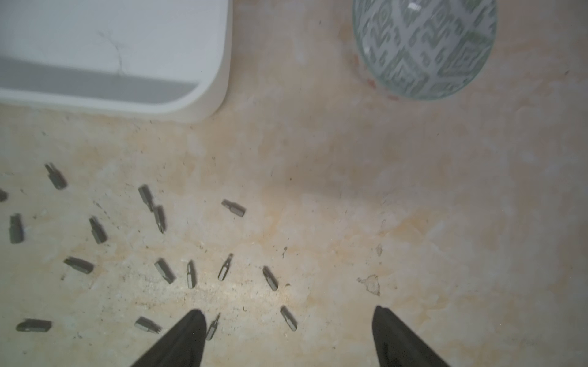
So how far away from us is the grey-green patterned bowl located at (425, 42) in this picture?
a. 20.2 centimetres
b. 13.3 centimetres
a. 20.2 centimetres
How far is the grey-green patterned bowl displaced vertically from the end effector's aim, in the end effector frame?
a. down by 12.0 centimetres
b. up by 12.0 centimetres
b. up by 12.0 centimetres
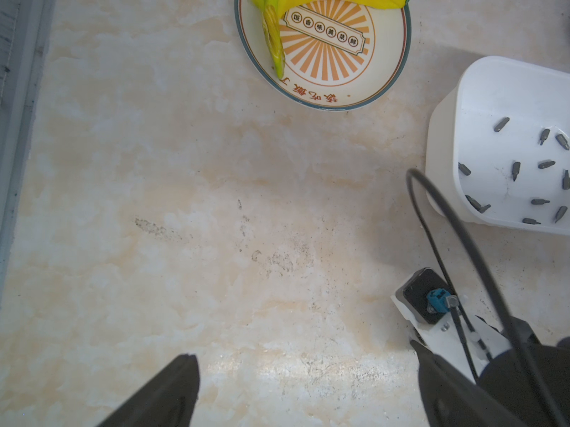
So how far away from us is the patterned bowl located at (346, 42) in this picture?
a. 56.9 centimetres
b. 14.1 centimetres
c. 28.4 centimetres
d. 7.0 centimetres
c. 28.4 centimetres
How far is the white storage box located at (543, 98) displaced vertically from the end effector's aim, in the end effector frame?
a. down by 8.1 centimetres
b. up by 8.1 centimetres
b. up by 8.1 centimetres
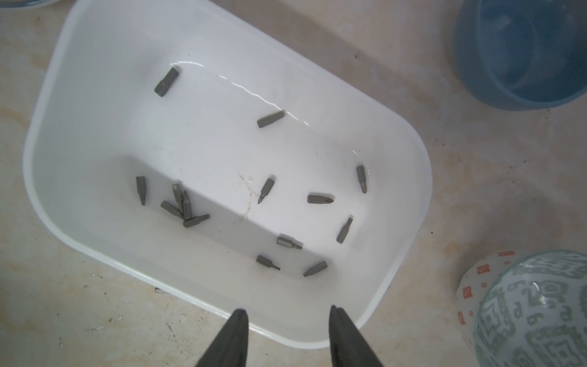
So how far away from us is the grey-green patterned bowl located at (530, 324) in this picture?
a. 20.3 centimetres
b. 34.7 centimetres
a. 20.3 centimetres
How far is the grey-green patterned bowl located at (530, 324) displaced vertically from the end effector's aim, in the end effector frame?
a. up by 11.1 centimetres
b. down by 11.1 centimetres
b. down by 11.1 centimetres
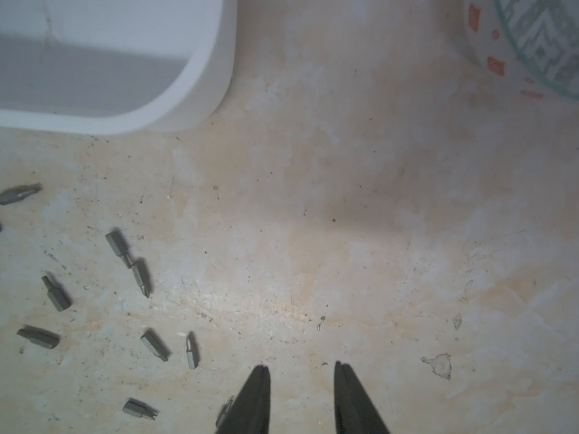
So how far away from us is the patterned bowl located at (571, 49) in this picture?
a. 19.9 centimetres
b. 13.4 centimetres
b. 13.4 centimetres
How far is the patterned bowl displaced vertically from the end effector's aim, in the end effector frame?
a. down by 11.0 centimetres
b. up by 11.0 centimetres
b. up by 11.0 centimetres
